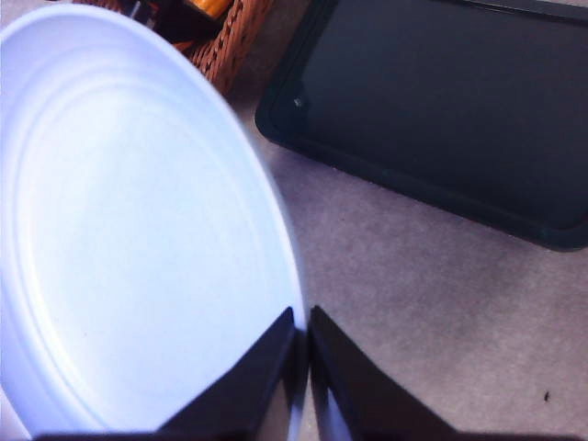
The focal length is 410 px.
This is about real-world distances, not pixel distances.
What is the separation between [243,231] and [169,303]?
4.5 cm

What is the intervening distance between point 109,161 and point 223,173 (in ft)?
0.176

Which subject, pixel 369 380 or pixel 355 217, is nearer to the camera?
pixel 369 380

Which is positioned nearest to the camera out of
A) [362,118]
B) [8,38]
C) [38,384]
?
[8,38]

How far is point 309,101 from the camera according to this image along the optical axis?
0.343m

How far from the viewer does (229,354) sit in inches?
5.46

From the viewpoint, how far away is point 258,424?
67 millimetres

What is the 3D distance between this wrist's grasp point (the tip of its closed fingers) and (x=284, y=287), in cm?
1.1

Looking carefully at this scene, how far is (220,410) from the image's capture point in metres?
0.070

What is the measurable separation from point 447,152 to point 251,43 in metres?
0.201

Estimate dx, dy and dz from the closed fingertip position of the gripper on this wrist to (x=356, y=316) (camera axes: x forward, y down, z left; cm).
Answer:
(16.9, 3.9, -3.8)

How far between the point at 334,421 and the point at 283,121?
29.4cm

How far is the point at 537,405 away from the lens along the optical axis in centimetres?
24.3

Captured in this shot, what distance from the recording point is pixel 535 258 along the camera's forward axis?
10.30 inches

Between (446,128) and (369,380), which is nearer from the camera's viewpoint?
(369,380)

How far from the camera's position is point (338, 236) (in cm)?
31.0

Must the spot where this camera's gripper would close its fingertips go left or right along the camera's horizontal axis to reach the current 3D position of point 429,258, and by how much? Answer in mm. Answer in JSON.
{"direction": "right", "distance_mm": 87}

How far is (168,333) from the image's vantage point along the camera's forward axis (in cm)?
15.3

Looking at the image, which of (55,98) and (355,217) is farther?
(355,217)

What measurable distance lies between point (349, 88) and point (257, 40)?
4.34 inches

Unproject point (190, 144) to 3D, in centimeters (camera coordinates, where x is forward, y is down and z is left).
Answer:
(13.4, -2.4, 3.6)

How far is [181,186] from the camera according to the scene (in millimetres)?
140

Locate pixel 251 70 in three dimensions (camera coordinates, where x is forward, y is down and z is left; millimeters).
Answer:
(376, -135, 45)

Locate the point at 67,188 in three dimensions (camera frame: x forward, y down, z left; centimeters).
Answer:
(16.9, -1.2, 9.5)

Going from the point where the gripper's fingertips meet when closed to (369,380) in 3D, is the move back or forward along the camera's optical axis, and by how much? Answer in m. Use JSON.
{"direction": "back", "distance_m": 0.044}

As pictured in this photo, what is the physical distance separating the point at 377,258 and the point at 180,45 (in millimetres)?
269

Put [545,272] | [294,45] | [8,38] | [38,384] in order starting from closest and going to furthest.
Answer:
[8,38], [38,384], [545,272], [294,45]
